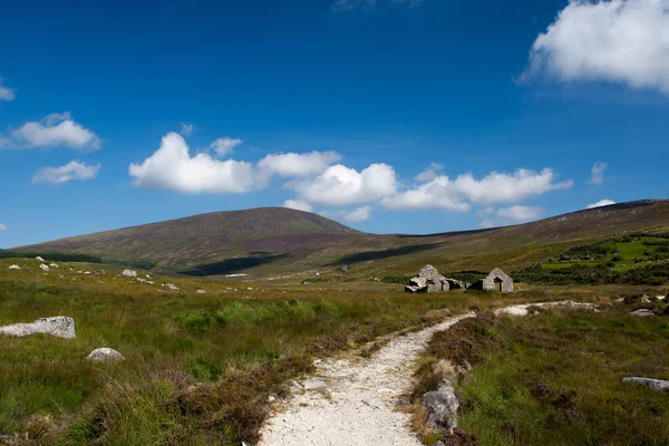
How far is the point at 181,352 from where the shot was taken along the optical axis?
10398mm

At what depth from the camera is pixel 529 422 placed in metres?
8.16

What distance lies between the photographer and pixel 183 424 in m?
6.03

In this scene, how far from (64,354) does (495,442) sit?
32.0 ft

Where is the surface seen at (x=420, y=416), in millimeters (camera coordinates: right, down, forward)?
(1627, 3643, 7520)

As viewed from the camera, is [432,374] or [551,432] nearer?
[551,432]

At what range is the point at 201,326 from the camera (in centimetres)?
1534

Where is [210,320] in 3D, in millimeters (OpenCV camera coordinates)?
(-5001, 3925, 16062)

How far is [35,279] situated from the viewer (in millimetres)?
33594

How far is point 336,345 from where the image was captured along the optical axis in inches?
536

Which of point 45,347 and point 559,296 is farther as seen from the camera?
point 559,296

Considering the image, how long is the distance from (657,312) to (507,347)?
16.8m

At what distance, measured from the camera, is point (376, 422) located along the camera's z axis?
7.47m

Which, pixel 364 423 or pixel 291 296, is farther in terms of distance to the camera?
pixel 291 296

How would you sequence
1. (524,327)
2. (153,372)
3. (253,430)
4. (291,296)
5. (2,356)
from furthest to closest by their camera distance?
(291,296) → (524,327) → (2,356) → (153,372) → (253,430)

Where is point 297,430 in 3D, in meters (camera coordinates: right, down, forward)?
(-0.63, 3.52, 6.77)

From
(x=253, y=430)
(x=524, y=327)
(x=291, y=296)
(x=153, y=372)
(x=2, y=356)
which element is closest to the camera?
(x=253, y=430)

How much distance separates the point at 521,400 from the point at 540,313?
65.3 ft

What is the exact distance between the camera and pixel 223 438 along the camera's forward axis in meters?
5.90

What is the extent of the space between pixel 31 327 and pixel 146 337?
314 cm

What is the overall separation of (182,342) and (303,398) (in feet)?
17.2

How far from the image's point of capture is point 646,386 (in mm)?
10469

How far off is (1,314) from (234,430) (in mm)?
13375
